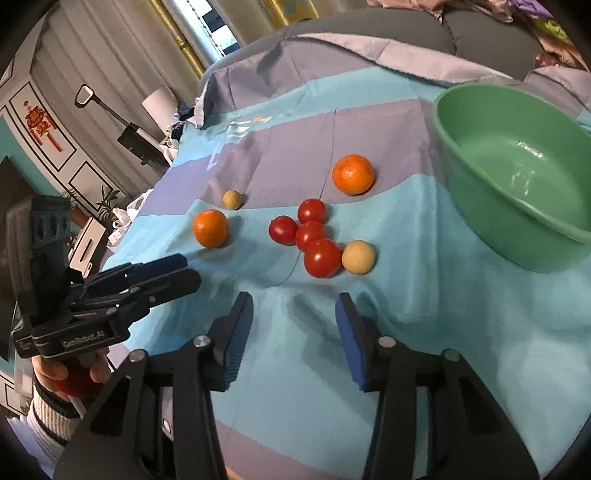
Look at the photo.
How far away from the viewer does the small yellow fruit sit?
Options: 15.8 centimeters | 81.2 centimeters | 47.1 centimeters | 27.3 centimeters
15.8 centimeters
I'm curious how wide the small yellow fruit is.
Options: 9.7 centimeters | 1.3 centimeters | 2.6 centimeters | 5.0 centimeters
2.6 centimeters
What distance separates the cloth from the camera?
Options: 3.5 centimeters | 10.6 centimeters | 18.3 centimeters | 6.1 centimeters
10.6 centimeters
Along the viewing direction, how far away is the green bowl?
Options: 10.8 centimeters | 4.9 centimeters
10.8 centimeters
